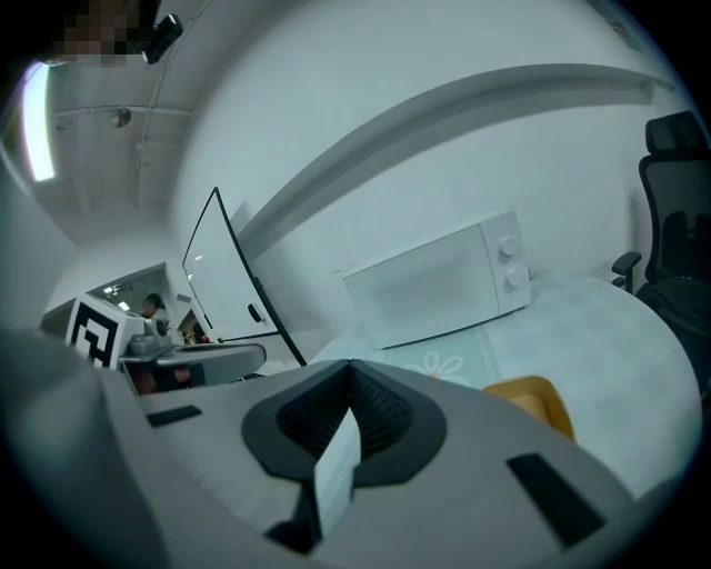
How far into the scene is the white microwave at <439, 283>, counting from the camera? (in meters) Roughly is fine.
Around 0.38 m.

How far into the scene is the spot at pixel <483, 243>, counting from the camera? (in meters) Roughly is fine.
Around 0.32 m.

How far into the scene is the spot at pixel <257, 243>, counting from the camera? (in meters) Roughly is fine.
Around 1.14 m.

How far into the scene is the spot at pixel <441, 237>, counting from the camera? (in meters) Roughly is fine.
Around 0.34 m.

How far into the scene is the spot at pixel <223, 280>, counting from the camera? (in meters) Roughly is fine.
Around 0.95 m.

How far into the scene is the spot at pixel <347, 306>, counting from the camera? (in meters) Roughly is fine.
Around 1.01 m.

